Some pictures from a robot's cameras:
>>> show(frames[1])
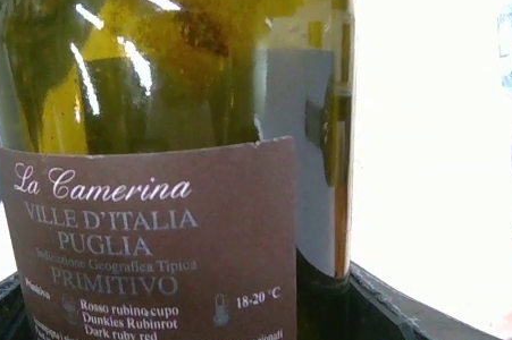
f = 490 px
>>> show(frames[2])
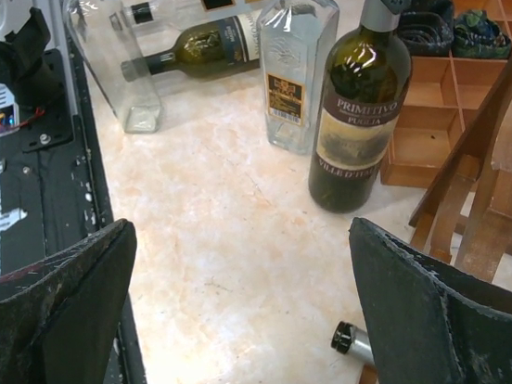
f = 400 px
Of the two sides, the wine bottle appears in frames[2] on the right.
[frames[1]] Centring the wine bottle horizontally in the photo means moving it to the right.
